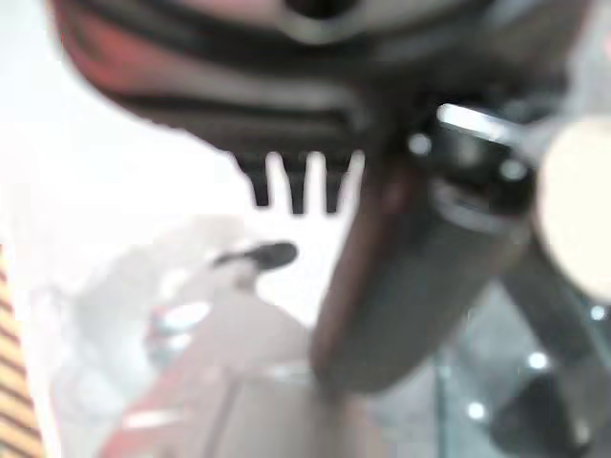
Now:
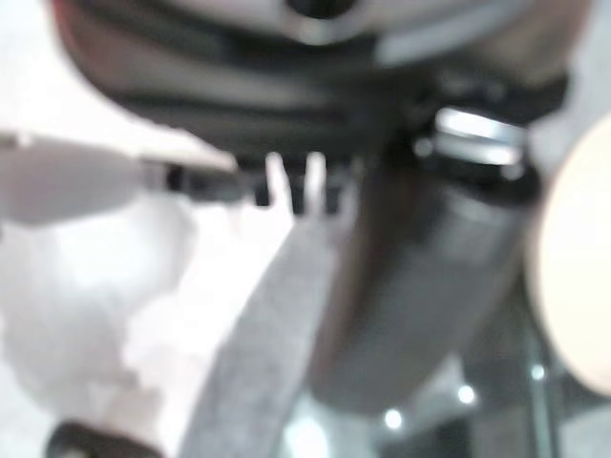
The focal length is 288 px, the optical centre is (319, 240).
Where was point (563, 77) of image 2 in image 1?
on the gripper
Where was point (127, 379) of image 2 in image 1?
out of view
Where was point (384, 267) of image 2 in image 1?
on the gripper
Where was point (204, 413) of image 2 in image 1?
out of view
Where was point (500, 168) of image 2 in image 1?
on the gripper
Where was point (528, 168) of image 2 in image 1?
on the gripper
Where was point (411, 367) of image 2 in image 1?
on the gripper
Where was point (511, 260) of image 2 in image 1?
on the gripper
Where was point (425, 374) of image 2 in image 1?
on the gripper
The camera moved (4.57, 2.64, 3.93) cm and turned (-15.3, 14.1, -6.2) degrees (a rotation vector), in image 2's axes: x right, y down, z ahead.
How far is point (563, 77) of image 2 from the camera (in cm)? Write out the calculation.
In image 1: it moves with the camera, so can't triangulate
Depth: about 5.2 cm
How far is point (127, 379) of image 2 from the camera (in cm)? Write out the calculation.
In image 1: out of view, so can't triangulate
Depth: about 41.3 cm
